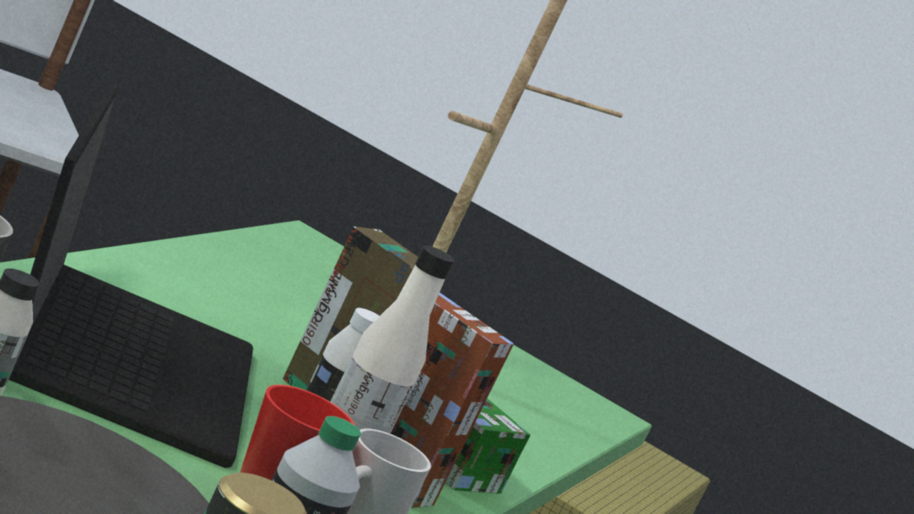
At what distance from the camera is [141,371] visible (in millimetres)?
1814

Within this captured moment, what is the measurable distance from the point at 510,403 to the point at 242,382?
44.1cm

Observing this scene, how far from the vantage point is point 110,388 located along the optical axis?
5.733ft

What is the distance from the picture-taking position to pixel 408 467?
1725mm

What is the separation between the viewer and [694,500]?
3.278 m

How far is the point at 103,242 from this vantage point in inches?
174.25

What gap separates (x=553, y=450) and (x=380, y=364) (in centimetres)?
46.5

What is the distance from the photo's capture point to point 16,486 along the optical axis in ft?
4.960

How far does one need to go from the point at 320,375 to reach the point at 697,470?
306.8 cm

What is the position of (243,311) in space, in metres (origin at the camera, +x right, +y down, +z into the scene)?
(-0.226, 0.058, 2.141)

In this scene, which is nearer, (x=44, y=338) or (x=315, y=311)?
(x=44, y=338)

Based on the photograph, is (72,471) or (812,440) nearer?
(72,471)

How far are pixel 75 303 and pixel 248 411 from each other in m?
0.195

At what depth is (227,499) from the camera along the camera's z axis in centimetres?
136.9

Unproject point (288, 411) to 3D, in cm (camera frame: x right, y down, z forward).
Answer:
(-14.1, 12.9, 168.7)

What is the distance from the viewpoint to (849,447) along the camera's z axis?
18.629 ft

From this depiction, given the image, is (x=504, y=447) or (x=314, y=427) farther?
(x=504, y=447)

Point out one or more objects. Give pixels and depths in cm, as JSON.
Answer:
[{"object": "laptop", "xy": [127, 338], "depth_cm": 187.8}]
